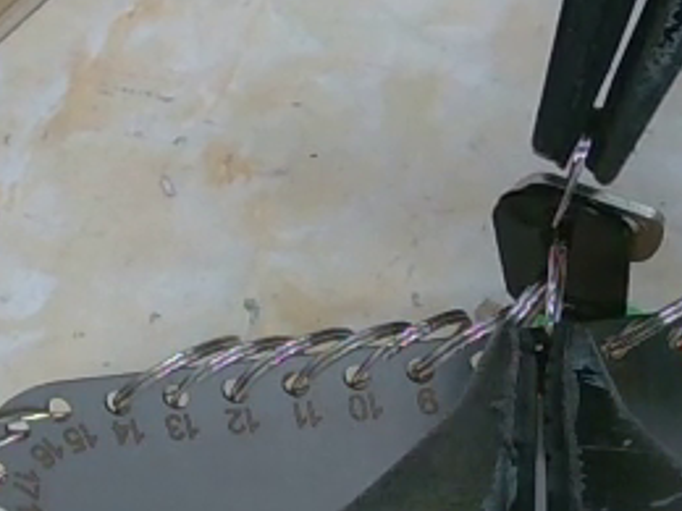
Input: The spot at pixel 596,252 or the spot at pixel 520,176, which one's closer?
Output: spot at pixel 596,252
Input: depth of the spot at pixel 35,334
(Unit: m)
Output: 0.252
Input: In terms of distance from the camera, does the spot at pixel 455,66 exceed the spot at pixel 607,210? Reply YES or NO.
Output: YES.
Input: Which of these two is further from the camera: the spot at pixel 552,289, the spot at pixel 150,376?
Output: spot at pixel 150,376
